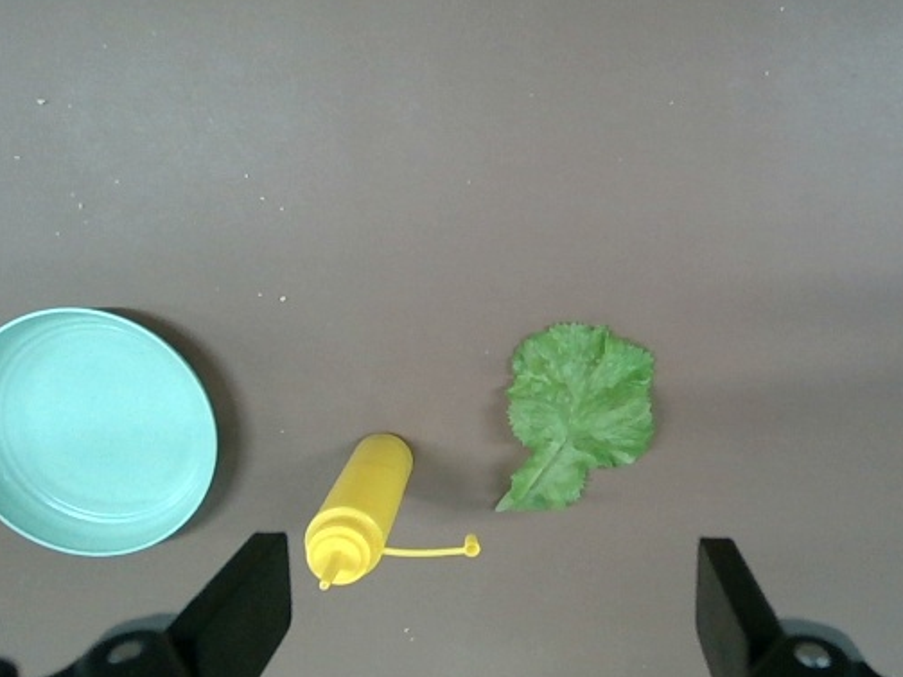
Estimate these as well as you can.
The sideways direction that takes the gripper away from the green lettuce leaf is left.
The vertical direction in the picture that takes the green lettuce leaf to the yellow squeeze bottle is down.
From the camera's view, relative to the green lettuce leaf, the yellow squeeze bottle is on the left.
